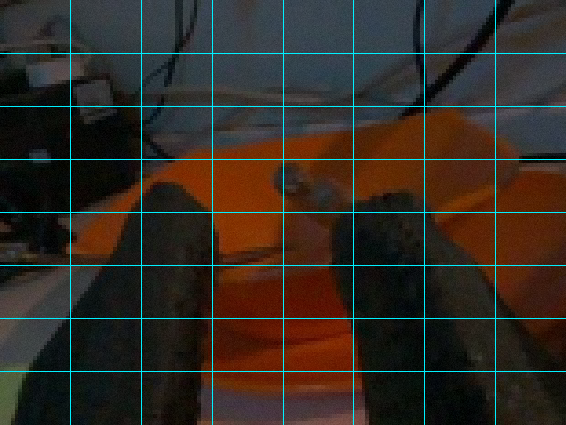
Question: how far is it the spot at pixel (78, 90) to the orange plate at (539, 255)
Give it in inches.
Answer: 16.1

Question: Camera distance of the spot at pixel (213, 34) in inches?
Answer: 21.4

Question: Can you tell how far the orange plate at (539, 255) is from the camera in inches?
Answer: 11.8

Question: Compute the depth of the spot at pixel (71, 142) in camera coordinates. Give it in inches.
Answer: 22.1

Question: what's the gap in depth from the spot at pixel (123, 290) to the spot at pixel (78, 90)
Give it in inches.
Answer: 19.4

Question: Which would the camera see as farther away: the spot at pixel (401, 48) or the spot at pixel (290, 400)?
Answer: spot at pixel (401, 48)

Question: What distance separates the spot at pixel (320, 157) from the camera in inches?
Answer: 14.7

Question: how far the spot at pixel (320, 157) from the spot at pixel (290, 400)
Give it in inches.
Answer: 6.2

